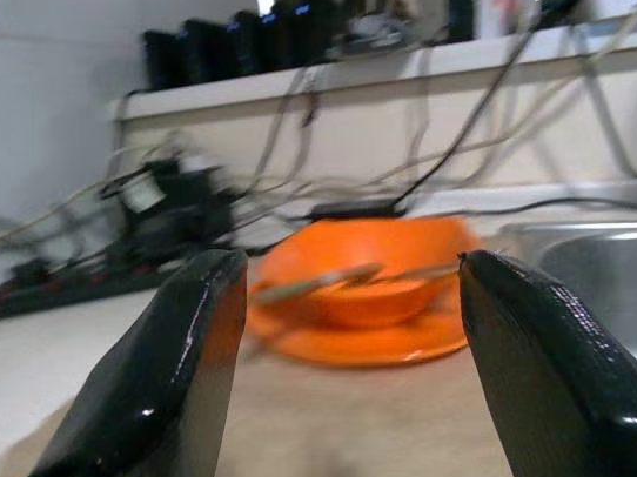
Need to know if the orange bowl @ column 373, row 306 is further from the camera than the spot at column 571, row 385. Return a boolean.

True

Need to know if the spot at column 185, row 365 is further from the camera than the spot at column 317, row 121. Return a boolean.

False

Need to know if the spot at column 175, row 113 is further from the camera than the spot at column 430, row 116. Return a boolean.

True

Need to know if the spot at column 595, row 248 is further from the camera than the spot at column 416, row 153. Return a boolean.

False

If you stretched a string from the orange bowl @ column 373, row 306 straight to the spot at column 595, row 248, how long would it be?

Measured in 3D, the distance from the orange bowl @ column 373, row 306 to the spot at column 595, row 248 is 34.0 centimetres.

